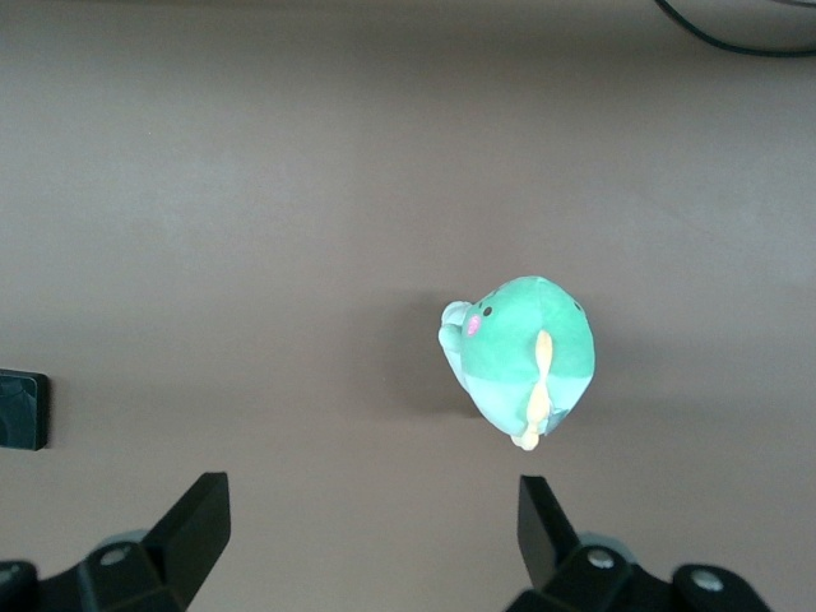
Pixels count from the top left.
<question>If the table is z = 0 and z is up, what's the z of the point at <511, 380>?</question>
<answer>around 175 mm</answer>
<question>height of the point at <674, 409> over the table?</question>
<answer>around 0 mm</answer>
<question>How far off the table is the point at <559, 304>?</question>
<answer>around 164 mm</answer>
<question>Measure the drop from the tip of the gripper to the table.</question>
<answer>around 370 mm</answer>
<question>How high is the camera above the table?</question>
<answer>around 526 mm</answer>
